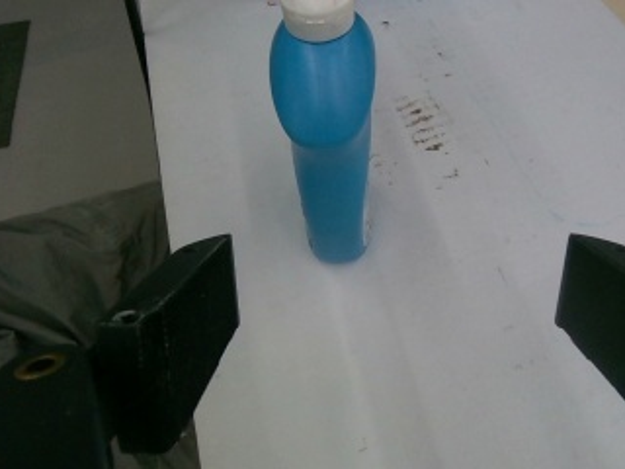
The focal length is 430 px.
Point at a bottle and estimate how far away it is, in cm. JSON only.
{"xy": [323, 67], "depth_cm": 19.1}
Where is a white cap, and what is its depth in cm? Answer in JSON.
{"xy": [321, 24], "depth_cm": 18.5}
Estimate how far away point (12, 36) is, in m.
1.509
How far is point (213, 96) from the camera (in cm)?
41.6
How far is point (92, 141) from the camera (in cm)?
126.6
